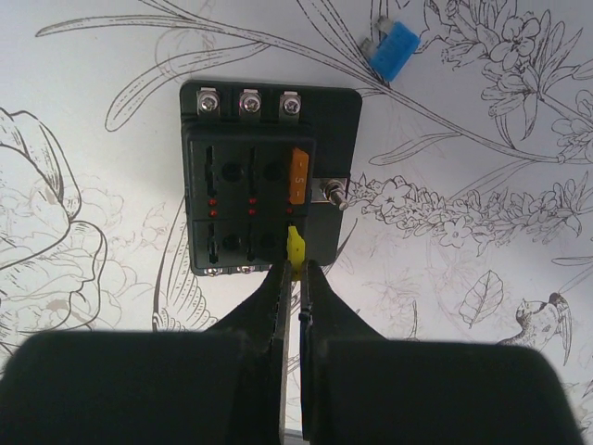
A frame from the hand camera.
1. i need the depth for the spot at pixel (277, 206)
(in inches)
5.6 in.
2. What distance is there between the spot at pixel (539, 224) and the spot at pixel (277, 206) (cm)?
17.2 cm.
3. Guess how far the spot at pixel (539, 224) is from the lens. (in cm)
21.8 cm.
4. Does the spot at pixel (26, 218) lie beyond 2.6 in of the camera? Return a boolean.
True
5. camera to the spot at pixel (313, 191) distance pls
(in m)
0.160 m.
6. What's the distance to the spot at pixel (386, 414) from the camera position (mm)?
30 mm.
